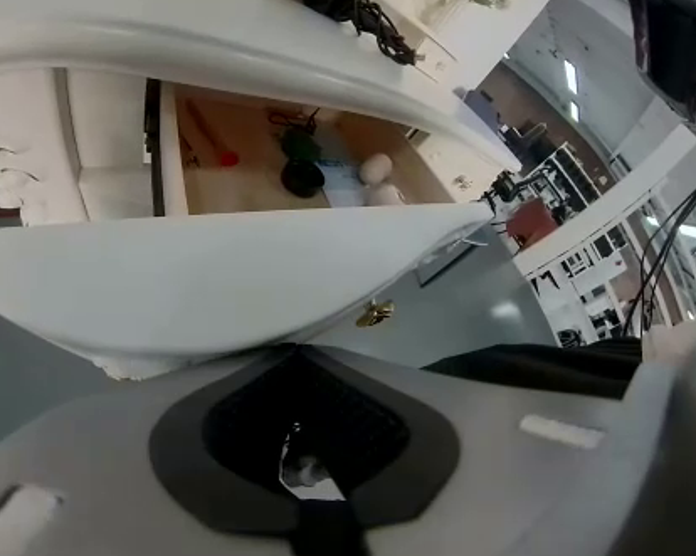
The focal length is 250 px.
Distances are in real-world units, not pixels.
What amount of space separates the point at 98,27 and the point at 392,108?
232mm

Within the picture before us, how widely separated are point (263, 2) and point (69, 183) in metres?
0.284

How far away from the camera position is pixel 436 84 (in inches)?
19.31

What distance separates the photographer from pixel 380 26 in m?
0.307

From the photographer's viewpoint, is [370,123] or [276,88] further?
[370,123]

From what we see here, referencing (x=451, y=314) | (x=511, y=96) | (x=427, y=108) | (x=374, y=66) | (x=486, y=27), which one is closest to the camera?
(x=374, y=66)

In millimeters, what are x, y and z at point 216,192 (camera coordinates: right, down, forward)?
(-118, -76, 199)

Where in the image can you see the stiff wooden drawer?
[224, 281]

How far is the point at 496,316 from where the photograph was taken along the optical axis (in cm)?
200.5

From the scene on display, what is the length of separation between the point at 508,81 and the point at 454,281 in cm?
584.8

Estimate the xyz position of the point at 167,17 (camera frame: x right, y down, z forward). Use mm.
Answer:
(-90, -138, 68)

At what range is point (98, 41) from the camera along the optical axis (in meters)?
0.049

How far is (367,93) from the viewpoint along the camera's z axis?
6.83 inches

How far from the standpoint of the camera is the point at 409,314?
1372 mm

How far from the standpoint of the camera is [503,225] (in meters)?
3.211

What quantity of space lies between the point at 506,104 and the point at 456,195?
649.3 cm

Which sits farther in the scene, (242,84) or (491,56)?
(491,56)

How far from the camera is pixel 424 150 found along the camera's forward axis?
35.1 centimetres
